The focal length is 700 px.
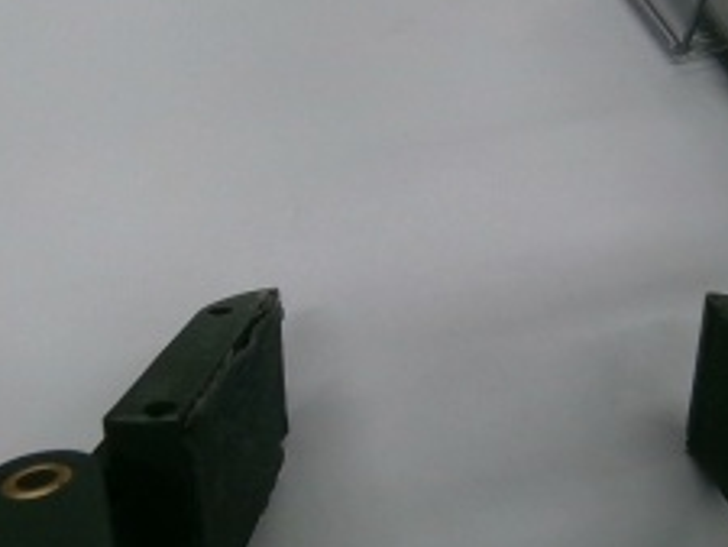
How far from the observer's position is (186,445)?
0.210 feet

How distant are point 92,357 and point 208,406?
6.0cm

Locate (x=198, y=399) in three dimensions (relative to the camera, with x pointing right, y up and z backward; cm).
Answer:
(-1.6, -1.2, -6.8)

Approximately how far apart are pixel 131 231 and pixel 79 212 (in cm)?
1.2

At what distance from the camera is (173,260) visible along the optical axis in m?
0.129

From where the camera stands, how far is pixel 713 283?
11.8cm

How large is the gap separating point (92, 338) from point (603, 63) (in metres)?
0.115

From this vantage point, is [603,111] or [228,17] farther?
[228,17]

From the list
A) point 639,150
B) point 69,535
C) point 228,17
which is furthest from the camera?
point 228,17

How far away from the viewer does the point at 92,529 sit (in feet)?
0.181

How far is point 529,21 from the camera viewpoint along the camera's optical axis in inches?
6.16

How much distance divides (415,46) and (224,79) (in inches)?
1.63

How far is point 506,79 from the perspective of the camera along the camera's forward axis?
0.147 metres

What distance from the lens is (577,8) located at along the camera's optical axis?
158mm

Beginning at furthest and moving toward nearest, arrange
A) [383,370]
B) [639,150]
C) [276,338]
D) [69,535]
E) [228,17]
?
1. [228,17]
2. [639,150]
3. [383,370]
4. [276,338]
5. [69,535]

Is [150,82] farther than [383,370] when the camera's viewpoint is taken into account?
Yes

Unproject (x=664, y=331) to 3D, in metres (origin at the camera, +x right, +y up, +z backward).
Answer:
(0.050, -0.010, -0.113)

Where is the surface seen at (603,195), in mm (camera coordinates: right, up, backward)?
(45, 15, -129)

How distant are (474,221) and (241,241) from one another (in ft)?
0.140

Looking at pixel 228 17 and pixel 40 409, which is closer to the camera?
pixel 40 409

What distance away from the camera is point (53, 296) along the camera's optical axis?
127 millimetres

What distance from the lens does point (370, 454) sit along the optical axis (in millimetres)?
107

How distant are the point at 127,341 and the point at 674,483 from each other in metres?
0.090
